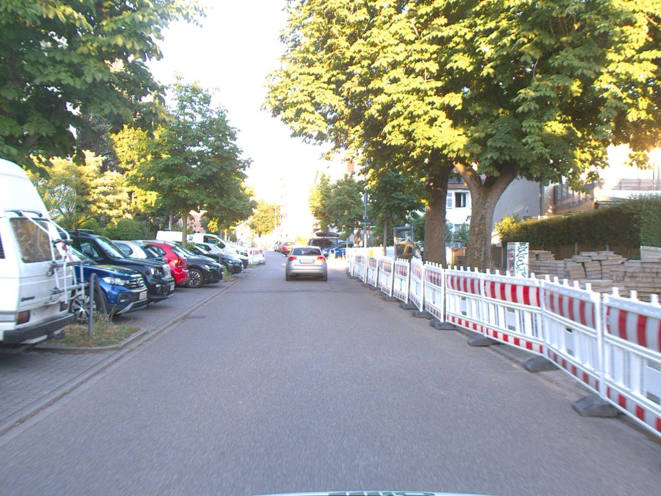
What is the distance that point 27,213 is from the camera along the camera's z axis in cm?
820

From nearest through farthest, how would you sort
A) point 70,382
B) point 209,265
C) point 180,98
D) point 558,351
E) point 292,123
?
point 70,382 < point 558,351 < point 292,123 < point 209,265 < point 180,98

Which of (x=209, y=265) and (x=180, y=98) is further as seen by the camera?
(x=180, y=98)

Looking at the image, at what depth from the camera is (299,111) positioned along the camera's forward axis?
21.7 m

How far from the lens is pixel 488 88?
18.7 m

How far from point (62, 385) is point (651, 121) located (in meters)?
16.6

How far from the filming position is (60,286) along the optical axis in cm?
813

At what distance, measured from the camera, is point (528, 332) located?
922 centimetres

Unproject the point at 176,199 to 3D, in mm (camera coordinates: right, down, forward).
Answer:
(-6180, -1874, 26867)

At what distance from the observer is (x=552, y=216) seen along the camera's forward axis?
26.4 metres

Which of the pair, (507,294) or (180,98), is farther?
(180,98)

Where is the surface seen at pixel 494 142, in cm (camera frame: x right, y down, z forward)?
(429, -263, 1735)

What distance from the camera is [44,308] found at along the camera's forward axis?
8375mm

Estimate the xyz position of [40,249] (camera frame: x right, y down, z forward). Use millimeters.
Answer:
(-3673, 17, 8550)

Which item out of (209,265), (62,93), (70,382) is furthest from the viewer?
(209,265)

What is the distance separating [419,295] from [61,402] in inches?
397

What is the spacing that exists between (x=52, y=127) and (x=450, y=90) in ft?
42.5

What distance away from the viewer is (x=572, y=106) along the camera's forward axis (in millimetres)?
21038

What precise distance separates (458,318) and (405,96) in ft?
26.3

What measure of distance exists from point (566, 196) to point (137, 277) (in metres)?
23.9

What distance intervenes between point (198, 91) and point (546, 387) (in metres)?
23.6

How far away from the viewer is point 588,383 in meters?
7.20

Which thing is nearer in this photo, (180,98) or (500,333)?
(500,333)
